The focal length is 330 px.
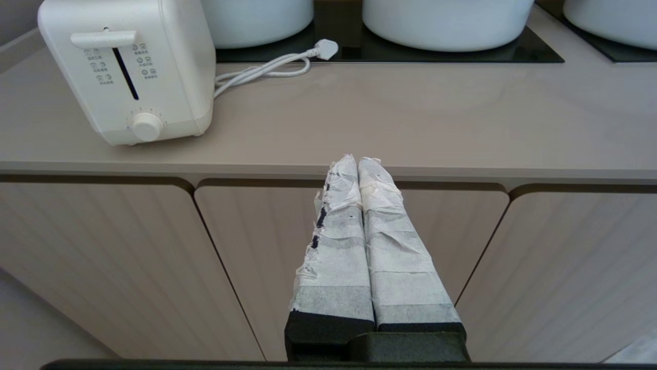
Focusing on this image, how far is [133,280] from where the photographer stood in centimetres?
60.9

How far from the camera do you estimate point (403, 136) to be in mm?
438

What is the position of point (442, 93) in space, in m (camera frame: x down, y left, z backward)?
(-0.145, -0.172, -0.511)

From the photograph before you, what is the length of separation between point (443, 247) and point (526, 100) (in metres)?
0.250

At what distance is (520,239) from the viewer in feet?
1.586

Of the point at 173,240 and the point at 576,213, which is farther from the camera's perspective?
the point at 173,240

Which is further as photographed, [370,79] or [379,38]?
[379,38]

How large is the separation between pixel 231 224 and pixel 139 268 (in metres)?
0.229

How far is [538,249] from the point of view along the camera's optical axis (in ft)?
1.632

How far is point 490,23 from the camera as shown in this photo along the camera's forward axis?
56.4cm

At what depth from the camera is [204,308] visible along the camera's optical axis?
68.0 centimetres

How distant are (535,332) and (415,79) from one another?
58.6 centimetres

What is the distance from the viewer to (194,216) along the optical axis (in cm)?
46.9

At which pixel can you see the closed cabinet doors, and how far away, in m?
(129, 257), 0.555 m

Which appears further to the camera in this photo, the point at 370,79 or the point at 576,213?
the point at 370,79

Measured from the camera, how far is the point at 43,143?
44.0cm

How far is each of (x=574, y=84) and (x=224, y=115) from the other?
0.541 metres

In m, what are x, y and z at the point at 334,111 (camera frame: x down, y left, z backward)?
(-0.110, -0.007, -0.479)
